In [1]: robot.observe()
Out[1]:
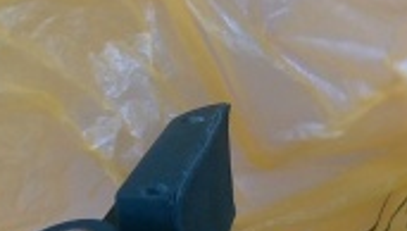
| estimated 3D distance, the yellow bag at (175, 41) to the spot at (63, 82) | 2 inches |
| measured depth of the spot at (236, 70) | 10 inches |
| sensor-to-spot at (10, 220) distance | 10 inches |
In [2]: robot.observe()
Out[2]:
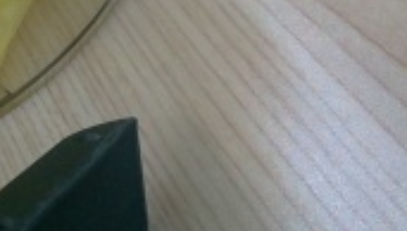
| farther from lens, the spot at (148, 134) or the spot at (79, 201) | the spot at (148, 134) |
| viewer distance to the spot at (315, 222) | 4 inches |
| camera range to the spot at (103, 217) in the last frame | 3 inches |
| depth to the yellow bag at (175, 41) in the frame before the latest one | 10 inches |
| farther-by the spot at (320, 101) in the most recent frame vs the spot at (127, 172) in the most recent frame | 1 inch |
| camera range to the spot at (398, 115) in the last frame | 4 inches |
